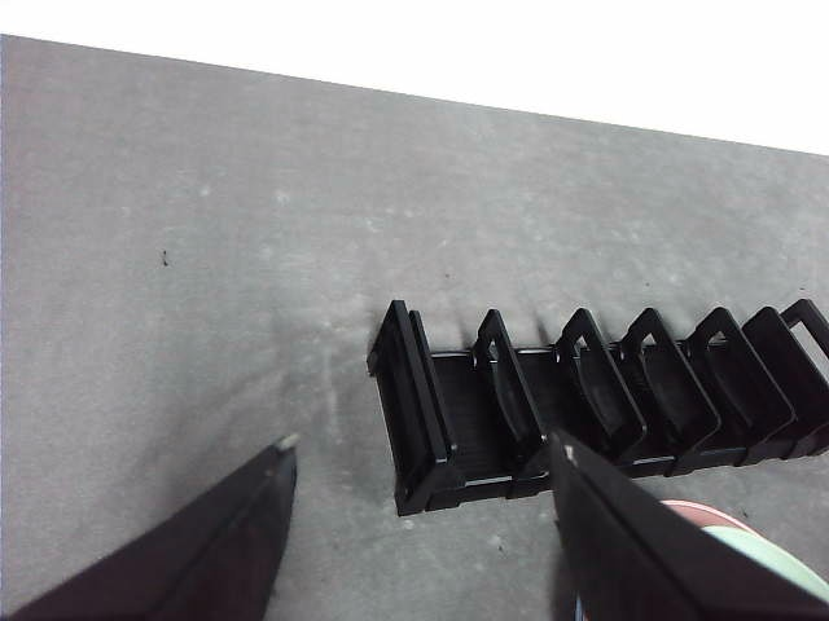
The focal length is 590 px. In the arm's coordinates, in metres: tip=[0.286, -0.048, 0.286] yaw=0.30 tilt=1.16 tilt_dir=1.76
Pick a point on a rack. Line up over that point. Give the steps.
Rack: pixel (518, 415)
Spot straight below the gripper: below the image
Gap right in the image ≈ 0.116 m
Gap up in the image ≈ 0.164 m
Image right, in the arm's axes = (cos(yaw), sin(yaw)) = (cos(0.30), sin(0.30)) = (0.955, 0.296)
Image up, in the arm's axes = (-sin(yaw), cos(yaw)) = (-0.296, 0.955)
Move = gap right × image right + gap up × image up = 0.116 × (0.955, 0.296) + 0.164 × (-0.296, 0.955) = (0.062, 0.191) m
Target = tip + move = (0.286, -0.048) + (0.062, 0.191) = (0.348, 0.143) m
Distance to move = √(0.062² + 0.191²) = 0.201 m
Lined up before the move (within 0.02 m)? 0.201 ≥ 0.02, so no
